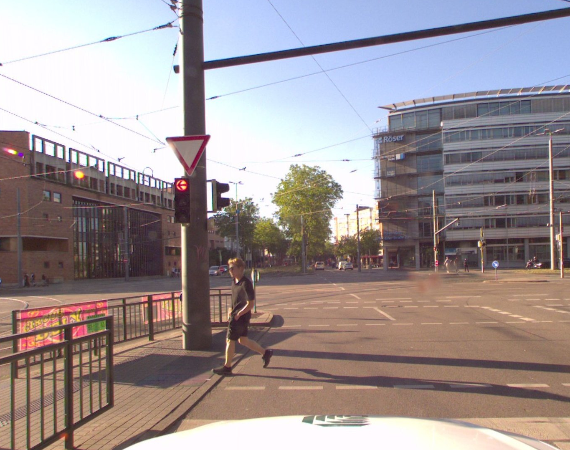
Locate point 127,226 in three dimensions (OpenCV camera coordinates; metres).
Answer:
(-26.34, 0.56, 73.01)

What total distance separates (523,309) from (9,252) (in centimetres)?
6267

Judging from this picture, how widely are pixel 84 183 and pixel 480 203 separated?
204 feet

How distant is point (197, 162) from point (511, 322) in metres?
8.10

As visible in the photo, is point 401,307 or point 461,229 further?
point 461,229

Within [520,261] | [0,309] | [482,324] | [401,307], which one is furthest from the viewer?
[520,261]

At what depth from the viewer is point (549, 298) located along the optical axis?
575 inches

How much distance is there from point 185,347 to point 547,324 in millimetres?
8168

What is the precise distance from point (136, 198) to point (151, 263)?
13584mm

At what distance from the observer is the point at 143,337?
9285 millimetres

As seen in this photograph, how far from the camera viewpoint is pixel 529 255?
54660 millimetres

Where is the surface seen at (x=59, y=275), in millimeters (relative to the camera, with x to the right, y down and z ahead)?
(-31919, 7413, 61930)

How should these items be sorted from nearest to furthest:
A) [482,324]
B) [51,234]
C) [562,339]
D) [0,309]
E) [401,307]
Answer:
[562,339], [482,324], [401,307], [0,309], [51,234]

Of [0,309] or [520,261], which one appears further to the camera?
[520,261]

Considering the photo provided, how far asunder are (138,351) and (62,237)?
62808 mm

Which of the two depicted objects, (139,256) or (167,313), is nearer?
(167,313)

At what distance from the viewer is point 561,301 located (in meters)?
13.6

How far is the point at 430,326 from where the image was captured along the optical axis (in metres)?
9.15

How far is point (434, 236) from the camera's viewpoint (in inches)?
2313

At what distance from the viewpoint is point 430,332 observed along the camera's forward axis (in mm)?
8266

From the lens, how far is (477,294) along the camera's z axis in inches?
661

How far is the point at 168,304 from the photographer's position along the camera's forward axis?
31.1 feet

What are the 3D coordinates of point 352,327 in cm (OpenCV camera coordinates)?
(166, 243, 947)
